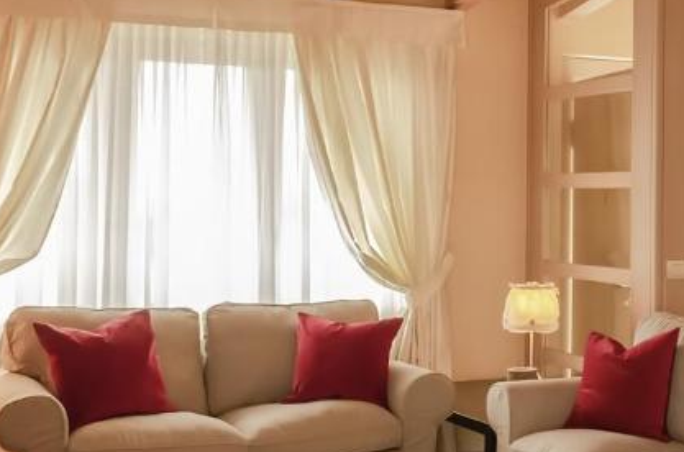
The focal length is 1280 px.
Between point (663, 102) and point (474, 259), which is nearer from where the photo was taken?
point (663, 102)

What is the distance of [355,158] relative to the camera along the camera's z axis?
19.7 ft

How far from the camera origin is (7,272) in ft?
18.2

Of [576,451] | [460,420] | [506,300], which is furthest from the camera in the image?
[506,300]

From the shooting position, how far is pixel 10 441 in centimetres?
459

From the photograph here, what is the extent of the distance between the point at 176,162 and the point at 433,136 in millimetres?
1208

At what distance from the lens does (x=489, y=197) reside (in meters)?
6.40

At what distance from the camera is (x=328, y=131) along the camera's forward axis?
5987 millimetres

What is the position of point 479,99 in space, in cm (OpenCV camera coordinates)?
(69, -64, 636)

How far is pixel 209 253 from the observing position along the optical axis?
5879mm

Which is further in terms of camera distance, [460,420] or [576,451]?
[460,420]

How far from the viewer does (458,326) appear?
6.36 meters

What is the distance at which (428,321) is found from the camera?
20.3 feet

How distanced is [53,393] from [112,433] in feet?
1.28

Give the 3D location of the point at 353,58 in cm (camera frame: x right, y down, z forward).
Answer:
(6, -79, 600)

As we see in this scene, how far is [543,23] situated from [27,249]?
2.65 meters

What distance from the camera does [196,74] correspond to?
585 centimetres

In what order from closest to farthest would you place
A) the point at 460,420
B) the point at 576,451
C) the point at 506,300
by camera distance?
the point at 576,451 < the point at 460,420 < the point at 506,300

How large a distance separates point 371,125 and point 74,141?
132cm

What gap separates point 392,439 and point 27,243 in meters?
1.74

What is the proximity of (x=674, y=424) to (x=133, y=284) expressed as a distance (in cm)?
246

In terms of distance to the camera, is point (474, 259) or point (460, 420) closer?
point (460, 420)

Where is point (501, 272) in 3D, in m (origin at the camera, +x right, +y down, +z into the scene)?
(0.80, 0.24, 6.43)
